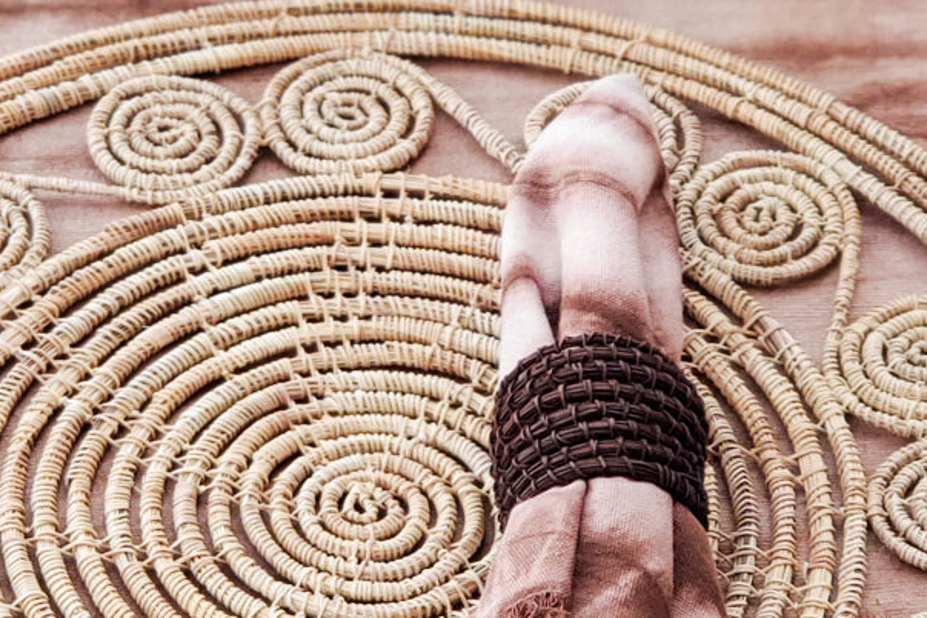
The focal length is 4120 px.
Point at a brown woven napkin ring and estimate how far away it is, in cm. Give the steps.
Pixel: (598, 421)
Edge pixels: (495, 420), (704, 421)
Apparent size = sqrt((704 - 495)^2 + (421 - 420)^2) = 209 px
True size ≈ 5.1 cm
Distance = focal length * true size / apparent size = 4120 * 5.1 / 209 = 100.5 cm
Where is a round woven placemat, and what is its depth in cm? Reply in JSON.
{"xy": [286, 577], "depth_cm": 103.8}
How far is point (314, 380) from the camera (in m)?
1.080
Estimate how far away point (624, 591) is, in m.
0.963
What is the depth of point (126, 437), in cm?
106.6
